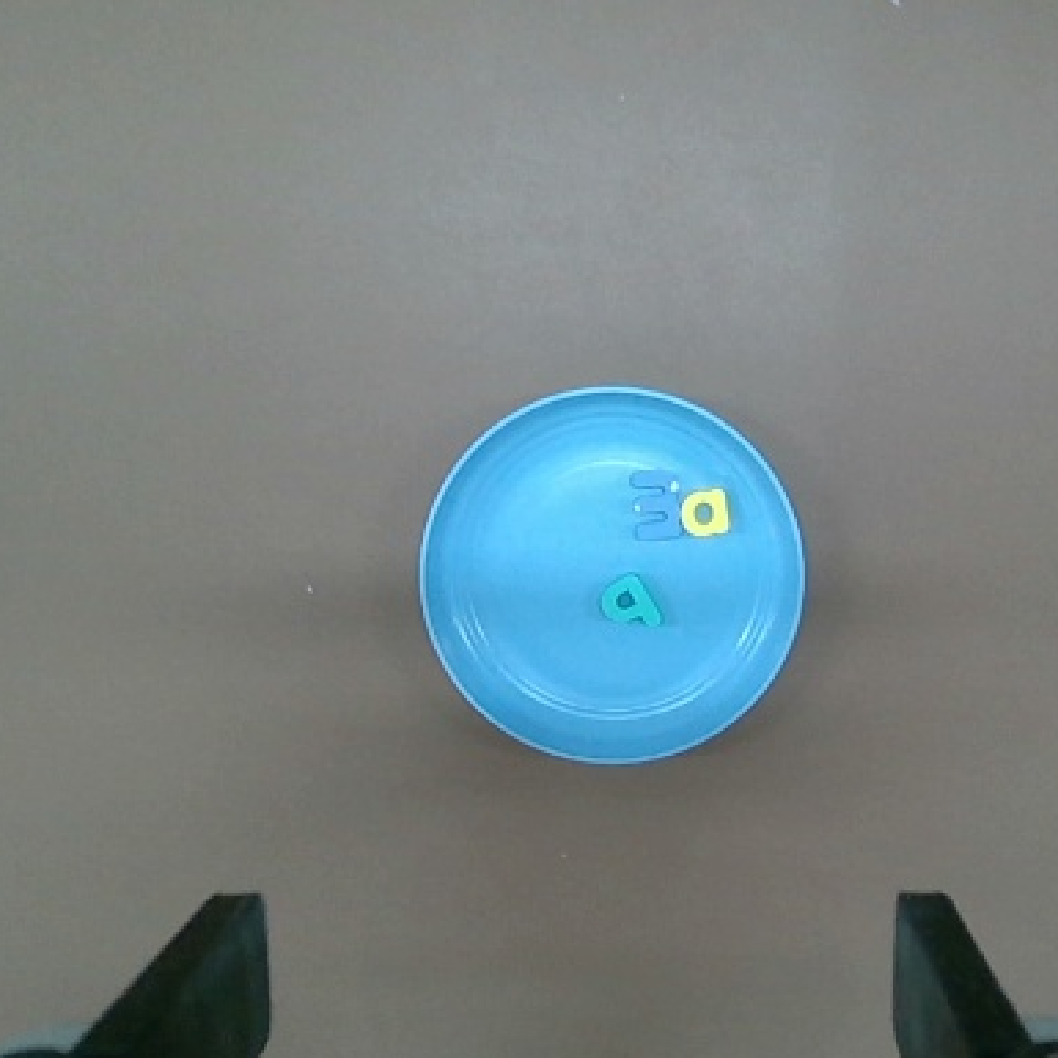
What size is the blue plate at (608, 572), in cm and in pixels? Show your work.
Real span ≈ 19.7 cm
Opposite edges: (421, 575), (803, 575)
Apparent span = 803 - 421 = 382 px
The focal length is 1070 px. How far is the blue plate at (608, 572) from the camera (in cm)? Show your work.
Distance from the camera = focal length * real span / apparent span = 1070 * 19.7 / 382 = 55.2 cm
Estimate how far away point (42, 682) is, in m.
0.57
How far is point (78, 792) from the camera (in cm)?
58.1
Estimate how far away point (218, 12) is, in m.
0.53
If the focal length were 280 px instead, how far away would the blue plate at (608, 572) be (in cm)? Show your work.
Distance from the camera = focal length * real span / apparent span = 280 * 19.7 / 382 = 14.4 cm
